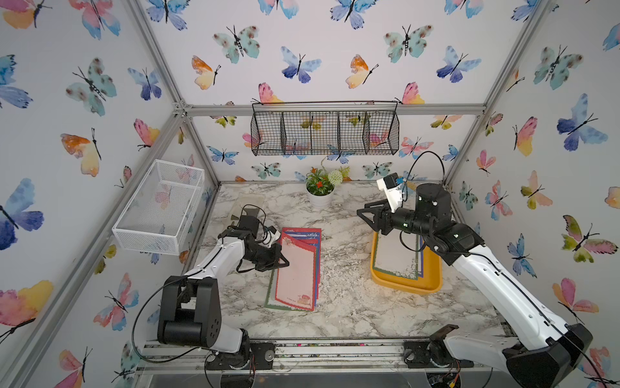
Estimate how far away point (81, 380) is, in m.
0.567
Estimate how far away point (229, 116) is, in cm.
99.9
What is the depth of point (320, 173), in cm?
102.8
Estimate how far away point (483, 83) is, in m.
0.892
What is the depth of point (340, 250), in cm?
99.7
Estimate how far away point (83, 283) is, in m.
0.521
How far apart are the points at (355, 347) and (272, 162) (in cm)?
86.1
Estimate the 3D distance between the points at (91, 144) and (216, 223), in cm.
52.7
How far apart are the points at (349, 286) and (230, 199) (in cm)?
68.5
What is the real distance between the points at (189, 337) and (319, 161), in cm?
78.4
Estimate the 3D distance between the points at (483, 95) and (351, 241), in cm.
75.9
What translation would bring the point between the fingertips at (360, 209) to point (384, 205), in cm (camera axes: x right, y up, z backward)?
5.0, 1.1, 6.7
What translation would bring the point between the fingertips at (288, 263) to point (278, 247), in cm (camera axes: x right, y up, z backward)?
-2.4, 6.8, 7.1
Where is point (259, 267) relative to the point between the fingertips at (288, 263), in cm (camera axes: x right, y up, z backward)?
-8.8, 0.3, 6.1
